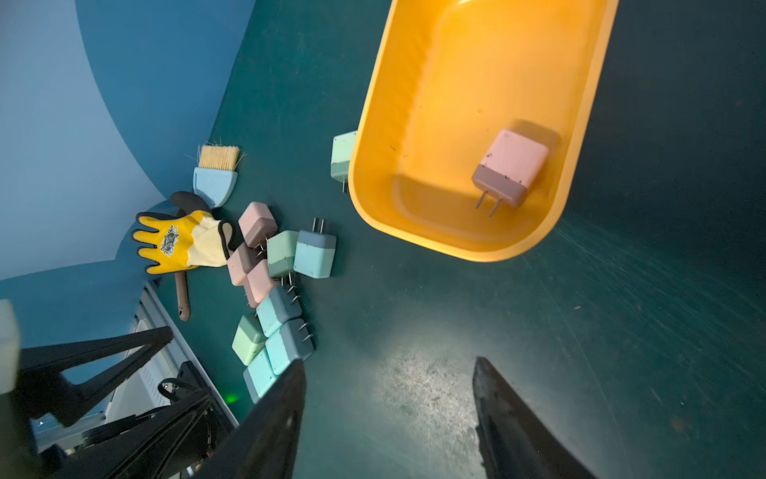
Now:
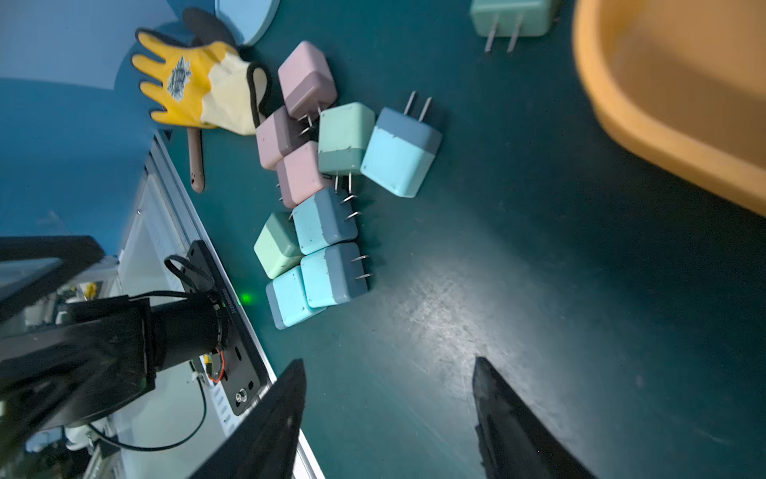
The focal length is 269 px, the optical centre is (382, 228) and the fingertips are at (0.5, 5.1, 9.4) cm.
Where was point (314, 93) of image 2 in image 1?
[262, 230]
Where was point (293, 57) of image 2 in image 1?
[247, 211]
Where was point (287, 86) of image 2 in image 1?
[245, 229]
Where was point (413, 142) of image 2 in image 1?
[317, 246]
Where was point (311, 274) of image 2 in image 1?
[273, 349]
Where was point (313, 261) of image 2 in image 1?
[273, 339]
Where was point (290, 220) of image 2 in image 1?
[255, 317]
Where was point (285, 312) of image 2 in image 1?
[259, 387]
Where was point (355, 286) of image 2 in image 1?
[303, 347]
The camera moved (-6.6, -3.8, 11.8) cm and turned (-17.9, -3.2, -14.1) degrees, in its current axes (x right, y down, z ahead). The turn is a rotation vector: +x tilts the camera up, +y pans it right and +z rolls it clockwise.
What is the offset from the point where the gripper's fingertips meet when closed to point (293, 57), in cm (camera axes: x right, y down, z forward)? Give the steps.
Same point in image 1: (247, 211)
Lens distortion: small, but non-square pixels can throw off triangulation
Estimated depth: about 22.7 cm
Right of the camera: about -7.5 cm
Down from the camera: about -13.4 cm
Offset = (right, down, depth) - fingertips = (-7.5, -13.4, 22.7) - (0.5, 5.1, 9.4) = (-8.0, -18.5, 13.3) cm
Would closing now pinch that exact spot? no
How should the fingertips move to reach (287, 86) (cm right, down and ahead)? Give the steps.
Same point in image 1: (245, 229)
Lens distortion: small, but non-square pixels can throw off triangulation
Estimated depth: about 23.1 cm
Right of the camera: about -8.1 cm
Down from the camera: about -11.3 cm
Offset = (right, down, depth) - fingertips = (-8.1, -11.3, 23.1) - (0.5, 5.1, 9.4) = (-8.6, -16.4, 13.7) cm
Would closing now pinch that exact spot? no
